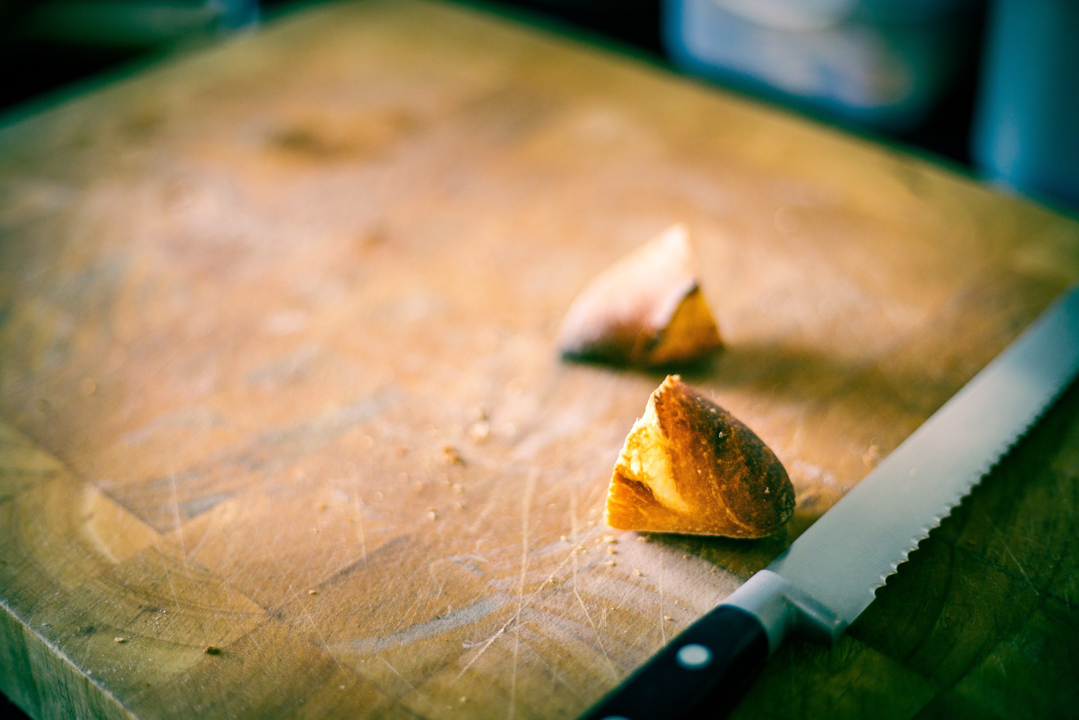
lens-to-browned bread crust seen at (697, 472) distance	41.4 centimeters
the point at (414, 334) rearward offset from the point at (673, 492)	9.6 centimeters
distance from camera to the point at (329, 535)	43.3 centimeters
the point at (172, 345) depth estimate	50.6 centimeters
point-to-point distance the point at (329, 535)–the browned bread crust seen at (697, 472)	11.5 centimeters
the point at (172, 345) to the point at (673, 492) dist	20.0 centimeters
